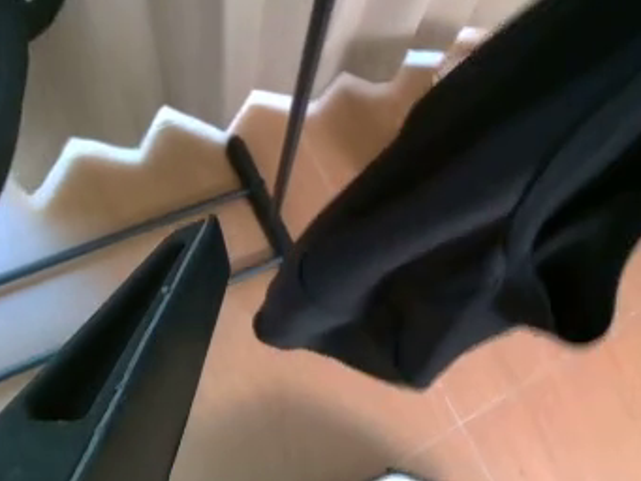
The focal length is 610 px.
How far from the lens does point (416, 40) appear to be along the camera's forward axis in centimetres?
145.4

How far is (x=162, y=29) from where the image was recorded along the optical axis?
111.2 cm

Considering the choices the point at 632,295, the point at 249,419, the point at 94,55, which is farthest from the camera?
the point at 632,295

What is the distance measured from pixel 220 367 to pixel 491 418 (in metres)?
0.573

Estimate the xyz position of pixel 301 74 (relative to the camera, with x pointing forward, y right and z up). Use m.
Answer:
(0.828, -0.022, 0.219)

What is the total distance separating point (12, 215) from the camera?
1266mm

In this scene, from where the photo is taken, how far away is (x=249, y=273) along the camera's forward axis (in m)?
1.288

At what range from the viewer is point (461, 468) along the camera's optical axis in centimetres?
122.0

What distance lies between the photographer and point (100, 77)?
3.532ft

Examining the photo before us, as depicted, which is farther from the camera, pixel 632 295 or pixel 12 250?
pixel 632 295

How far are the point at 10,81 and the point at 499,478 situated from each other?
3.653 feet

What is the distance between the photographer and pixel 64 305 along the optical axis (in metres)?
1.225

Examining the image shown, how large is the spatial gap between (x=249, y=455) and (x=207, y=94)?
2.293 ft

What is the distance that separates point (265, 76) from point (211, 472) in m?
0.808

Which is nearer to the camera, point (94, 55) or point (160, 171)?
point (94, 55)

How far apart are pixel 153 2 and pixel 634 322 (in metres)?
1.235

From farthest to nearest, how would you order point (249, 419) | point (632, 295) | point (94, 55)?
point (632, 295), point (249, 419), point (94, 55)

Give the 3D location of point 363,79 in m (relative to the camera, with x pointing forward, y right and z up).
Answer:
(1.508, 0.109, 0.391)

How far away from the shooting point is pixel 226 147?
1.377 metres

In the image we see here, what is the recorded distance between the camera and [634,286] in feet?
4.730

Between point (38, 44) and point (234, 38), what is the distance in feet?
0.981

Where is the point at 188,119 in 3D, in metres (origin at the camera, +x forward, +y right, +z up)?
(1.379, -0.275, 0.259)

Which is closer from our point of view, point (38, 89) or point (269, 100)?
point (38, 89)
